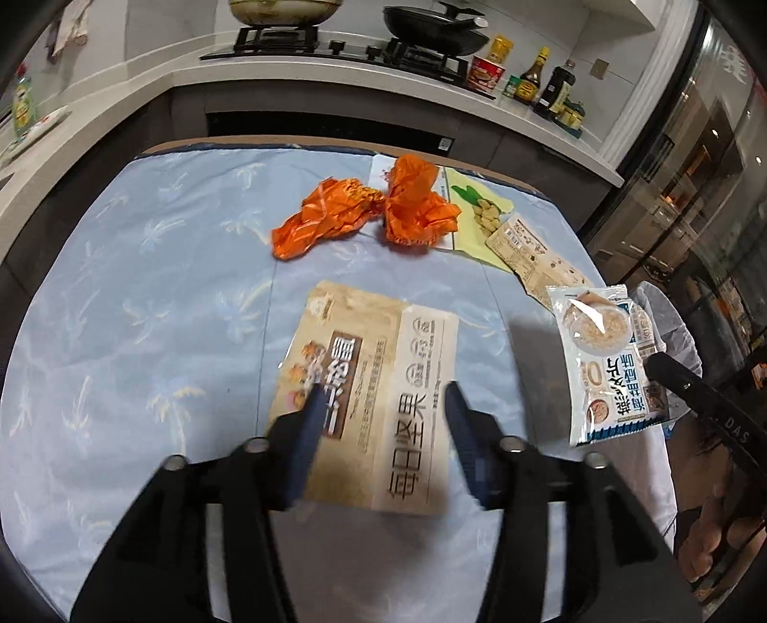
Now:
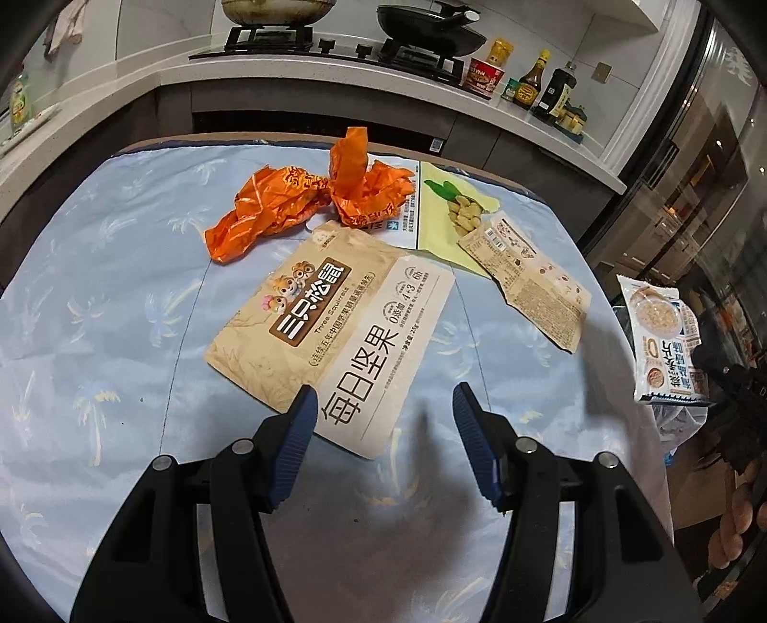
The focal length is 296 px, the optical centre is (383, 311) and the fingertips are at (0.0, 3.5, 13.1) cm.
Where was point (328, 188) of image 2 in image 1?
[382, 201]
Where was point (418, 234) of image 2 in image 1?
[453, 237]
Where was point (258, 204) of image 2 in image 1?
[322, 211]
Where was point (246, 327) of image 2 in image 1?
[326, 317]
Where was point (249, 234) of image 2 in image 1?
[312, 236]
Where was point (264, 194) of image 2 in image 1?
[328, 202]
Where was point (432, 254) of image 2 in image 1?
[466, 253]
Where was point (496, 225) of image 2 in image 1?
[513, 226]
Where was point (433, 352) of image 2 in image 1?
[475, 336]
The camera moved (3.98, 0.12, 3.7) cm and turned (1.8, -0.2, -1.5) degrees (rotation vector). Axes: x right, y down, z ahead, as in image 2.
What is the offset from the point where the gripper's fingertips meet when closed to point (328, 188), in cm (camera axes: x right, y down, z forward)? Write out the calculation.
Same point in image 1: (382, 201)
Lens distortion: too large to triangulate
Depth by eye ≈ 19.5 cm
Right of the camera ≈ -4.0 cm
Down from the camera ≈ -8.8 cm
Offset = (right, down, depth) − fingertips = (-4.0, -8.8, 19.5) − (0.0, 3.5, 13.1) = (-4.0, -12.3, 6.4) cm
Would closing now pinch that exact spot? no
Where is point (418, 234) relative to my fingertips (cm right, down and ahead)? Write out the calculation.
Same point in image 1: (453, 237)
Lens distortion: too large to triangulate
Depth by eye ≈ 22.8 cm
Right of the camera ≈ 2.7 cm
Down from the camera ≈ -6.1 cm
Offset = (right, down, depth) − fingertips = (2.7, -6.1, 22.8) − (0.0, 3.5, 13.1) = (2.7, -9.6, 9.7) cm
Would closing now pinch that exact spot? no
